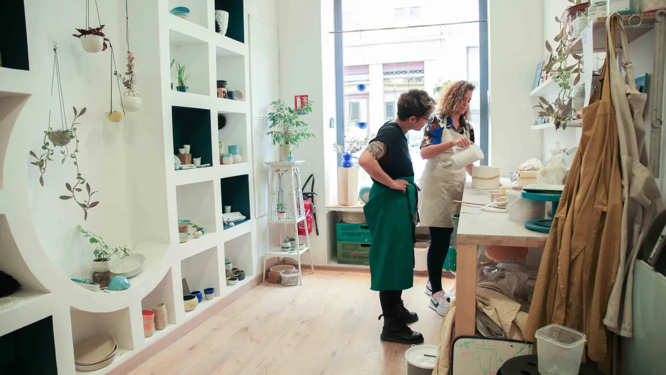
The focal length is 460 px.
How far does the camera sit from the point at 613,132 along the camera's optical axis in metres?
1.37

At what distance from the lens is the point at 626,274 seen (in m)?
1.33

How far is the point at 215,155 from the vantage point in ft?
10.7

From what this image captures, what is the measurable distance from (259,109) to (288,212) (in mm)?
920

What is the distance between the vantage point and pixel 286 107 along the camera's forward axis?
4125 mm

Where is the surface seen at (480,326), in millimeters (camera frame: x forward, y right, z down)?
(1682, 539, 509)

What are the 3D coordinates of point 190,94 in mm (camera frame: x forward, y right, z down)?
(2979, -926, -600)

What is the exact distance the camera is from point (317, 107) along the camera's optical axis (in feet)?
13.6

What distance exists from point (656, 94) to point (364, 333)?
81.2 inches

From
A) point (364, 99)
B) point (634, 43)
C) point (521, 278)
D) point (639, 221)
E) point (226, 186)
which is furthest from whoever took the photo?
point (364, 99)

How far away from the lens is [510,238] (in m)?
1.57

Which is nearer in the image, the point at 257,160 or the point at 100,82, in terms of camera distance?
the point at 100,82

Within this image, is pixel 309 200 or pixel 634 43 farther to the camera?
pixel 309 200

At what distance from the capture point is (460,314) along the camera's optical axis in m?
1.61

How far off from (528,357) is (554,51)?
2.74 metres

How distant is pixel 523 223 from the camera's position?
1.79 meters

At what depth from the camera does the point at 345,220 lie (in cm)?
434

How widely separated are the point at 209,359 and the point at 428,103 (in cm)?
189

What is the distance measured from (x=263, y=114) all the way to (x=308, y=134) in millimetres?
424

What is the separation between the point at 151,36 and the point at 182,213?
1.26 metres

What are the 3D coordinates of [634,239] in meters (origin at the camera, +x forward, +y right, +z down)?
(1.33, 0.87, 0.15)

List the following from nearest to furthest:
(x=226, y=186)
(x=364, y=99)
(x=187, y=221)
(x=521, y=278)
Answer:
(x=521, y=278), (x=187, y=221), (x=226, y=186), (x=364, y=99)
